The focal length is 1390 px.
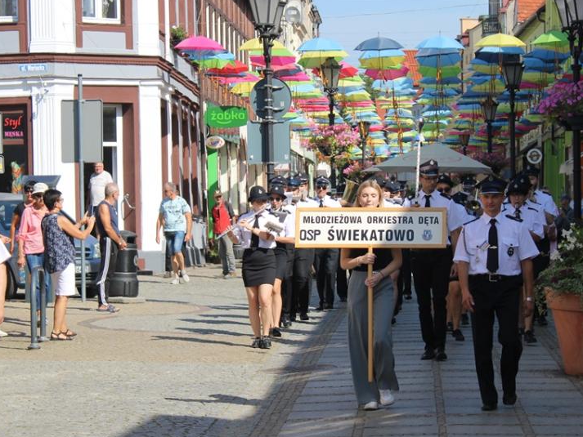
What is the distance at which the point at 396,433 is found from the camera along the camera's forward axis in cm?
881

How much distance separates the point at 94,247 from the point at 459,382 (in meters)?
11.7

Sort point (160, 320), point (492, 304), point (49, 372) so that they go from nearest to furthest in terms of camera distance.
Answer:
point (492, 304), point (49, 372), point (160, 320)

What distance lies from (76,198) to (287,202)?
11.0 m

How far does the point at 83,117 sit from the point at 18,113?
11652 millimetres

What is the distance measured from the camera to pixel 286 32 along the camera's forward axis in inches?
3021

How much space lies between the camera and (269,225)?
14554mm

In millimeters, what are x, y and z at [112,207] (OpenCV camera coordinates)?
(-2521, -161, 19605)

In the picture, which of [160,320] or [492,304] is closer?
[492,304]

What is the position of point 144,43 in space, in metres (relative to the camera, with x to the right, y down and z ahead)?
(-3.28, -3.90, 31.00)

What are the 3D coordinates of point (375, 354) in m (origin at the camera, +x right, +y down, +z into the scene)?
(0.60, 0.97, 9.86)

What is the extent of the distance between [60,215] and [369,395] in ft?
21.1

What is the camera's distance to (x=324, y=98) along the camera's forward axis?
4546 centimetres

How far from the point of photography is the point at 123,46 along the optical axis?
101ft

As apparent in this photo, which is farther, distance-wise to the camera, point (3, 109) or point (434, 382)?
point (3, 109)

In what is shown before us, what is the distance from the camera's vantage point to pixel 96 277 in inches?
863

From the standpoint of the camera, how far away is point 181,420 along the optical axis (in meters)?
9.69

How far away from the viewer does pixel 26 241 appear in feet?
52.2

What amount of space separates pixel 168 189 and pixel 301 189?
5084 mm

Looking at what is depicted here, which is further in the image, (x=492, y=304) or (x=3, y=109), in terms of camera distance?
(x=3, y=109)

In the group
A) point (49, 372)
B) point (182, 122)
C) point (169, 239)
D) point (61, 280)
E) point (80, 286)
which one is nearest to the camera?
point (49, 372)

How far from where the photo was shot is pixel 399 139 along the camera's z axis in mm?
50715

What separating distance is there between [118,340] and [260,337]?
6.02 ft
